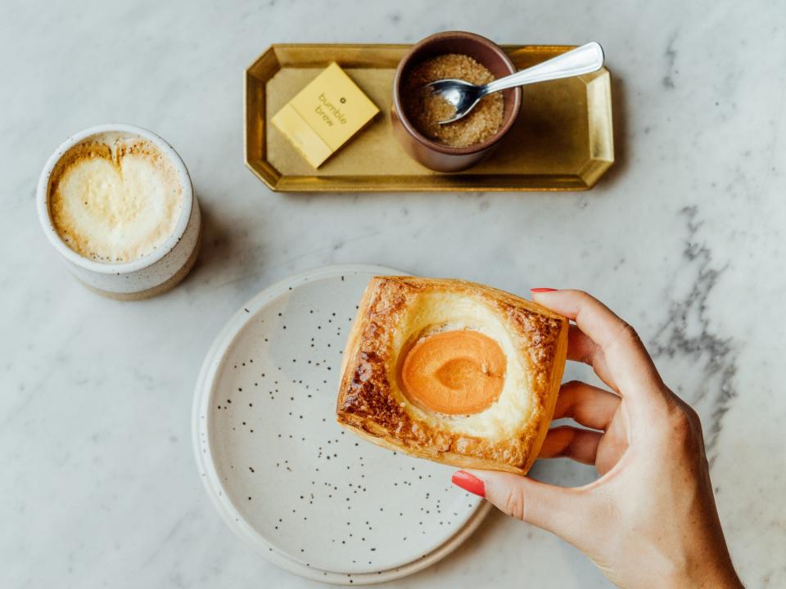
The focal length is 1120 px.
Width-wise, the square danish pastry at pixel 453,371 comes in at 11.2 cm.
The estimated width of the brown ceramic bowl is 7.6 cm.
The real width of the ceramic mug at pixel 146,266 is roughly 8.2 cm.
